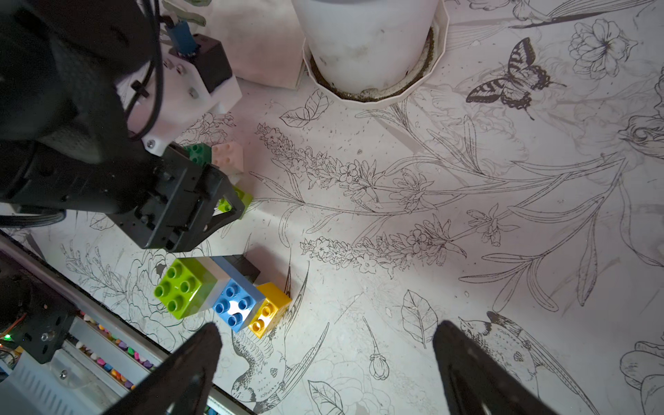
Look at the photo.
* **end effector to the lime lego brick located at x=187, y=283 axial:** 6.9 centimeters
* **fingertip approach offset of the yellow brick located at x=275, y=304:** 9.8 centimeters
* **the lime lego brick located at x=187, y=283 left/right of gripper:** left
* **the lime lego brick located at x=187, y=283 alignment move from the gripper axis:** left 10.5 centimeters and down 4.1 centimeters
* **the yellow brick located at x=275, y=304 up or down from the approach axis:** down
